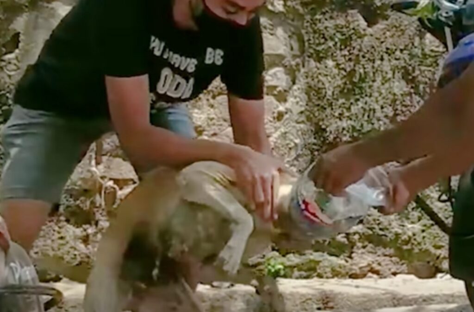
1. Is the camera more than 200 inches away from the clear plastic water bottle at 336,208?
no
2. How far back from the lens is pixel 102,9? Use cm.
441.1 centimeters
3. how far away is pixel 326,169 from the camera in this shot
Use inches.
156.4 inches
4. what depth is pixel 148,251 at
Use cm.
447.6 centimeters
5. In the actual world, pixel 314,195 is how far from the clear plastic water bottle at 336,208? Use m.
0.071 meters
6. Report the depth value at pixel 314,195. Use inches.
161.8 inches
